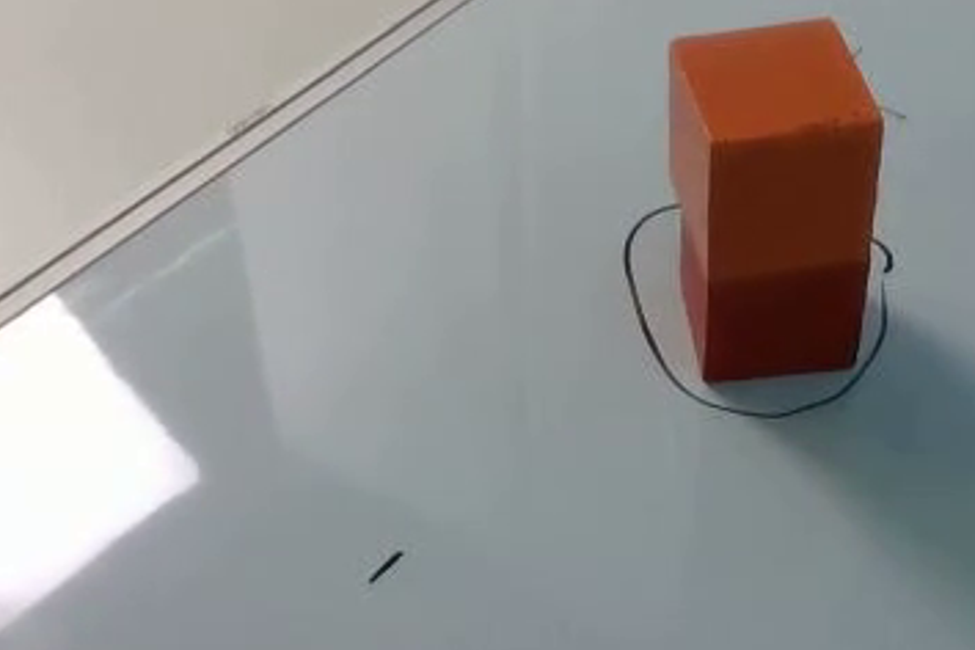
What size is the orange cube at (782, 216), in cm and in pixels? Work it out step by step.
Actual size ≈ 10.7 cm
Edge pixels: (764, 27), (798, 373)
Size in the image = √((798 − 764)² + (373 − 27)²) = 348 px
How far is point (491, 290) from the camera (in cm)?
56.5
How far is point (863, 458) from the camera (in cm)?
51.5
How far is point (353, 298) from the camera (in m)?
0.56
